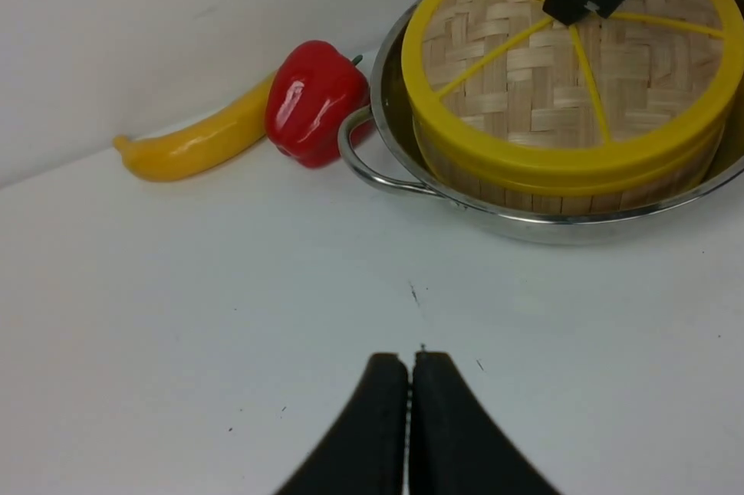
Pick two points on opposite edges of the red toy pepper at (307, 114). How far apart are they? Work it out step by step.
Actual size ≈ 8.7 cm
Edges: (286, 155), (340, 53)
Size in the image = √((340 - 286)² + (155 - 53)²) = 115 px
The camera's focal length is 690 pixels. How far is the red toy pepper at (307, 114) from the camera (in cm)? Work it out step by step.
Distance = focal length · actual size / size in the image = 690 · 8.7 / 115 = 52.2 cm
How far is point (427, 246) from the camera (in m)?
0.496
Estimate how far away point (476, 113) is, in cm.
43.2
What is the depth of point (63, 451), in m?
0.449
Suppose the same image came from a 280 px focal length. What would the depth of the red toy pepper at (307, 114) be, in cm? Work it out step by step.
Distance = focal length · actual size / size in the image = 280 · 8.7 / 115 = 21.2 cm
